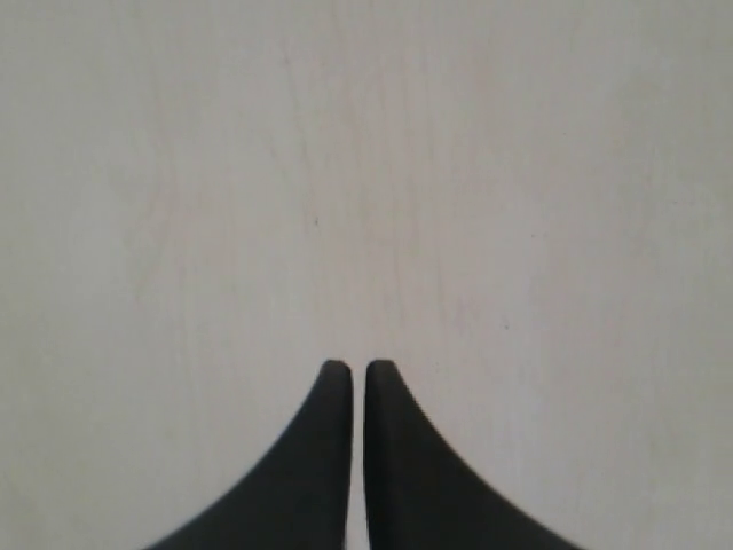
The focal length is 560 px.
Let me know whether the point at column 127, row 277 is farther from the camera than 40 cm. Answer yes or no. no
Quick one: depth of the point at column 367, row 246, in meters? 0.179 m or so.
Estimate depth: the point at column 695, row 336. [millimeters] Around 193 mm.
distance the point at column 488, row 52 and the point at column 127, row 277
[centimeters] Around 13.0 cm, point to point.
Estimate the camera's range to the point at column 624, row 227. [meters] It's 0.183 m away.
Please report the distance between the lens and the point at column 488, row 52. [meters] About 0.168 m.
